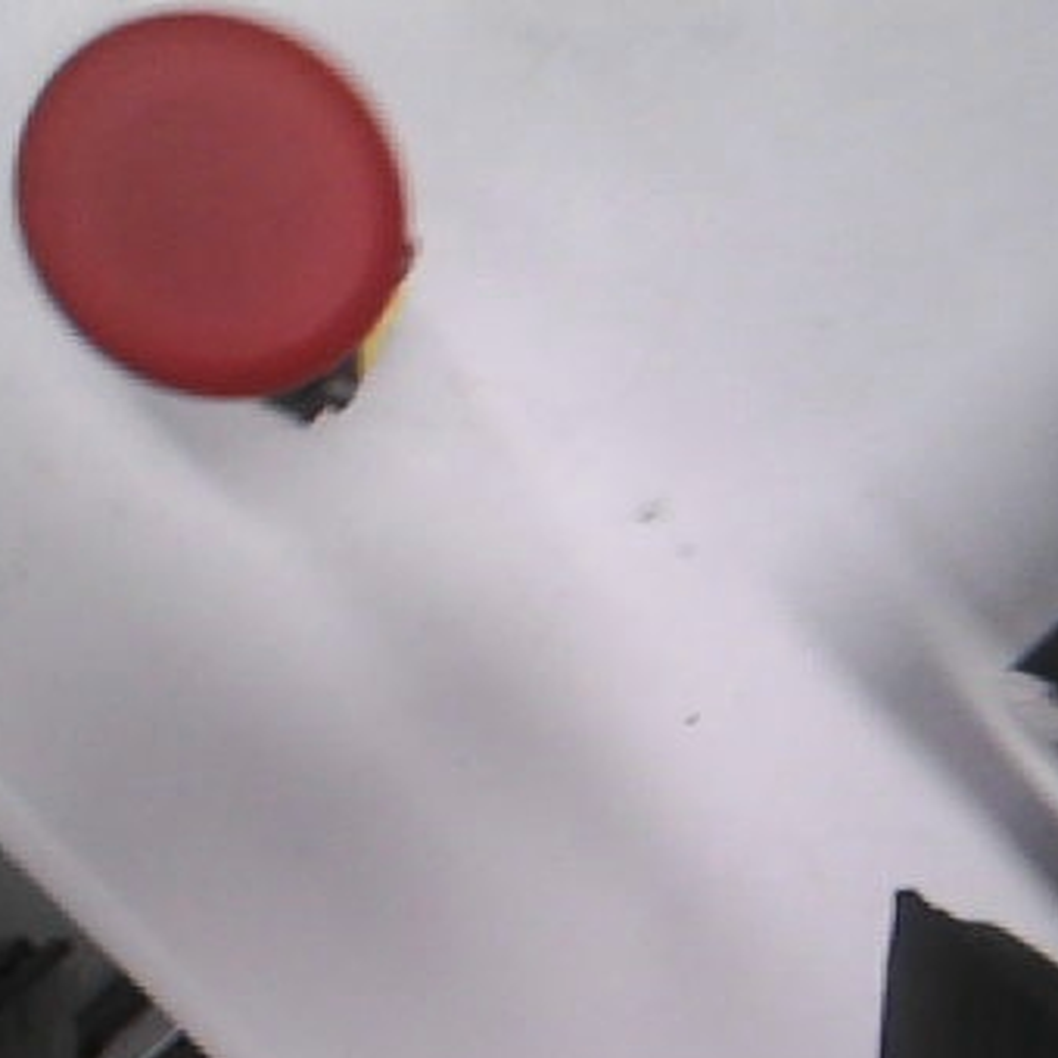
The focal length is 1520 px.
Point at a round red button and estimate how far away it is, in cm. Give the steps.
Position in the image: (210, 178)
Edge pixels: (69, 61), (357, 349)
Apparent size = √((357 − 69)² + (349 − 61)²) = 407 px
Actual size ≈ 3.8 cm
Depth = focal length × actual size ÷ apparent size = 1520 × 3.8 ÷ 407 = 14.2 cm
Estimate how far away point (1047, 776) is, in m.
0.248
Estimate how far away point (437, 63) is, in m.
0.223
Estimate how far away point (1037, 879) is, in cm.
25.0
